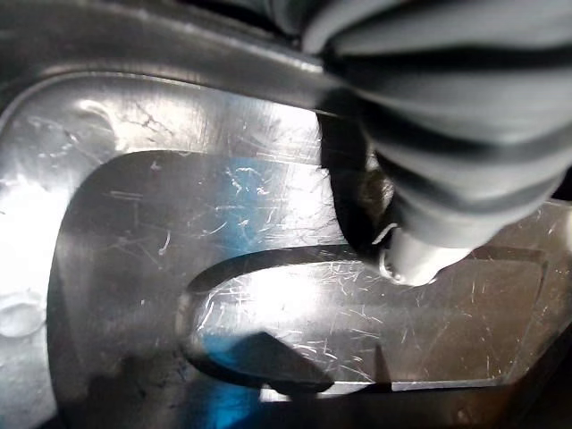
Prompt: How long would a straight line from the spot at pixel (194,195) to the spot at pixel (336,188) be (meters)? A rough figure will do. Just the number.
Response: 0.05

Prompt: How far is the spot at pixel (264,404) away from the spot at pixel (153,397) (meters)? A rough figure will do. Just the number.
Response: 0.05

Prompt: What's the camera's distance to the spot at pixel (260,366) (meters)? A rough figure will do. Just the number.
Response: 0.12

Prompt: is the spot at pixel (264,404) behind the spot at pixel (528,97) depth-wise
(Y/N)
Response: Y

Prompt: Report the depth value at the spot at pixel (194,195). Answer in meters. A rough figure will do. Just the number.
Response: 0.09

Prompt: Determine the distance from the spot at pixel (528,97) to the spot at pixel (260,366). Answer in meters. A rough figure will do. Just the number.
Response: 0.12

